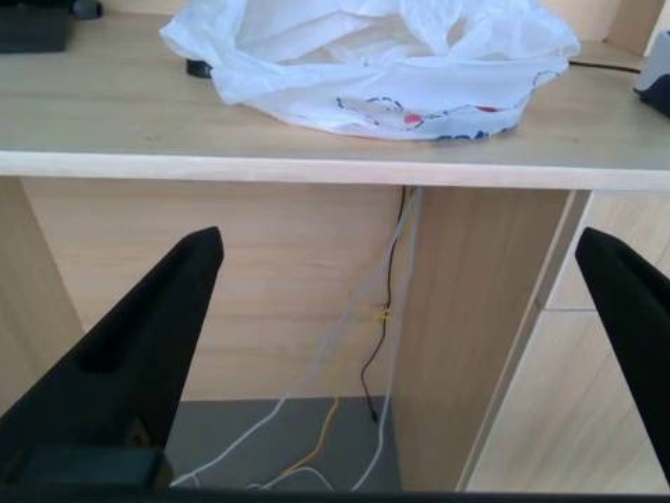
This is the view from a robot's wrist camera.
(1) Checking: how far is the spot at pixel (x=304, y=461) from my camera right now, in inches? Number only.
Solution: 44.3
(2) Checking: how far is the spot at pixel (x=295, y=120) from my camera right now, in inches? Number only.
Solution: 15.2
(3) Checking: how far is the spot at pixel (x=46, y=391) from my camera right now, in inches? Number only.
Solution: 3.0
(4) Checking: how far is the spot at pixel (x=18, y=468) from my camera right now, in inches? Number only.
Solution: 2.5
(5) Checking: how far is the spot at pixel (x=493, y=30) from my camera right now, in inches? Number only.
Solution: 16.9
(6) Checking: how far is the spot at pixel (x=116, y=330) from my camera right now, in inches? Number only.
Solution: 3.6
